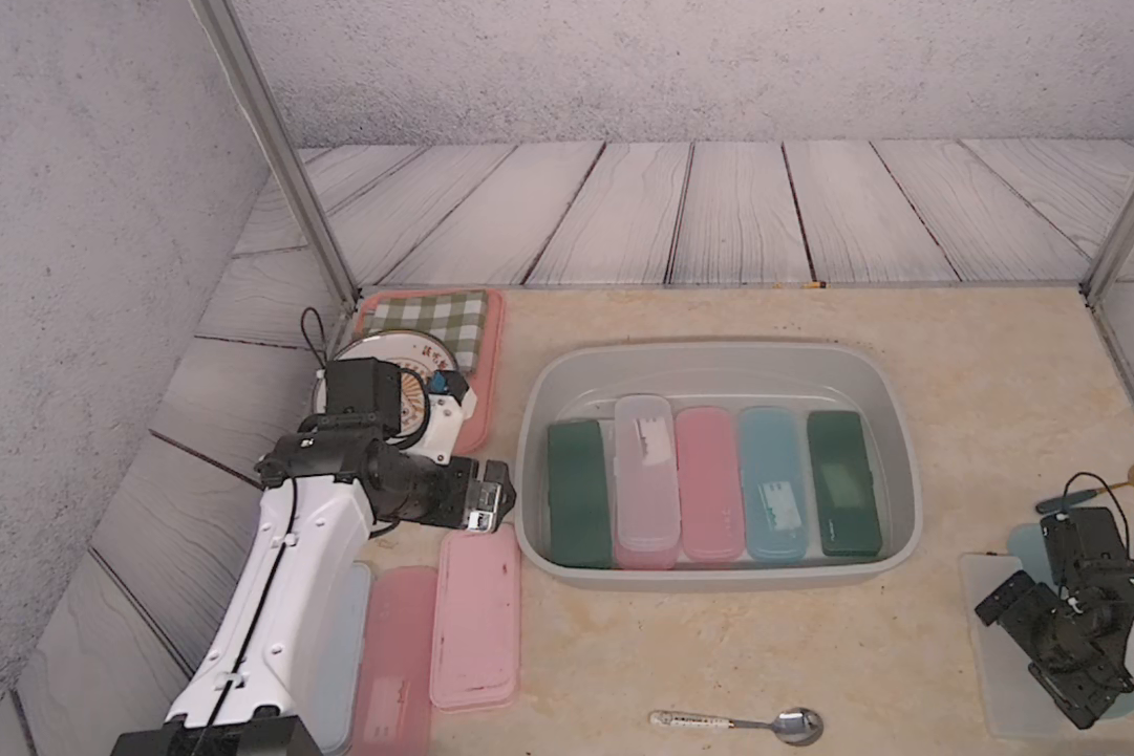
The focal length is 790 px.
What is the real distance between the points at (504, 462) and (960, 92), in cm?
73.9
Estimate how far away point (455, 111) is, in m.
1.043
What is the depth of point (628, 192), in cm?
113.7
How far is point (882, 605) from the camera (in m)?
0.910
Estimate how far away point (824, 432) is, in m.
1.049
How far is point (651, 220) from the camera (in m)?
1.173
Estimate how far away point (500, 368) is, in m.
1.131
